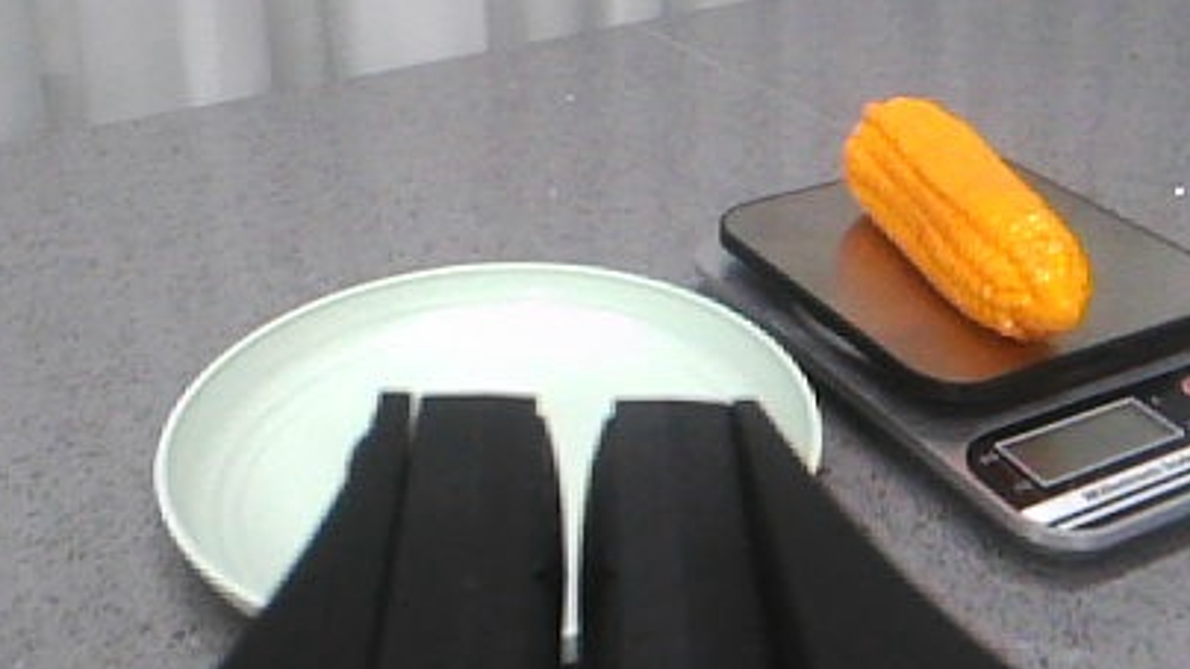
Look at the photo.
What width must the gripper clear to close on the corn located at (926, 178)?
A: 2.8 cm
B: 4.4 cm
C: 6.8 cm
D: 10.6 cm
B: 4.4 cm
